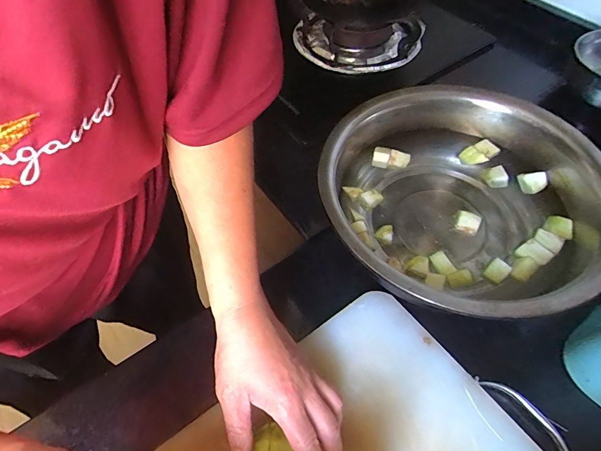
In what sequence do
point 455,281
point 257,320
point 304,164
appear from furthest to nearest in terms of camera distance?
point 304,164 > point 455,281 > point 257,320

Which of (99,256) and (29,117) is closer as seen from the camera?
(29,117)

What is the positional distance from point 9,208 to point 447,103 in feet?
1.491

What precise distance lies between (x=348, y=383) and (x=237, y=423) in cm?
12.2

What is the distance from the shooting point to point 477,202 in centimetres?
46.4

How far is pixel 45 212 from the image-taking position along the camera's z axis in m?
0.198

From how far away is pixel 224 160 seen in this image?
29.0 centimetres

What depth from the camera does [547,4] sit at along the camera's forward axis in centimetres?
68.6

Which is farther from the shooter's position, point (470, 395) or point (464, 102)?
point (464, 102)

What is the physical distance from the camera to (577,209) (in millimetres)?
427

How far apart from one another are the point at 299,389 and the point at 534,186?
0.351 m

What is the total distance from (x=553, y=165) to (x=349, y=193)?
0.221m

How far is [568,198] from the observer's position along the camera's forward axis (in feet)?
1.427

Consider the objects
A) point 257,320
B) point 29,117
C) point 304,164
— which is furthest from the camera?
point 304,164

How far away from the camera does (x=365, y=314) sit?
405 millimetres

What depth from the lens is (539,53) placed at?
0.698 meters

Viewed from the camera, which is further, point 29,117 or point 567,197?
point 567,197

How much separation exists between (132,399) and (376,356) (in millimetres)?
250

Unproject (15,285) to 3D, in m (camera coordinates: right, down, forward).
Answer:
(-0.180, 0.038, 0.224)

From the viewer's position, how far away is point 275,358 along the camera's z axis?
289 millimetres

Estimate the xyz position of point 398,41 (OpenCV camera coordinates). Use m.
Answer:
(0.170, -0.322, 0.684)

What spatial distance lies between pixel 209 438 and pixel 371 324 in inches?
7.40

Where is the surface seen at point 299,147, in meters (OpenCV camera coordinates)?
(-0.002, -0.113, 0.553)
